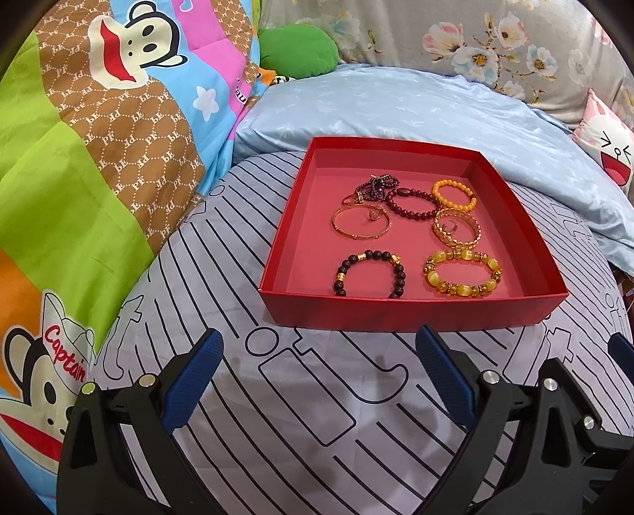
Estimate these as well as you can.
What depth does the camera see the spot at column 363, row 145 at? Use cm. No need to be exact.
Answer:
29 centimeters
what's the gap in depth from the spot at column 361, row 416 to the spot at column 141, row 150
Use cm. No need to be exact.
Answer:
9 centimeters
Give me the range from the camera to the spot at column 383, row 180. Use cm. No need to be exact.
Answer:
28 centimeters
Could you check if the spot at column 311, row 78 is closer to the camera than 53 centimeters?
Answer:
nope
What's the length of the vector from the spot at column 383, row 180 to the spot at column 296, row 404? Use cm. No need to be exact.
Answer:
26 centimeters
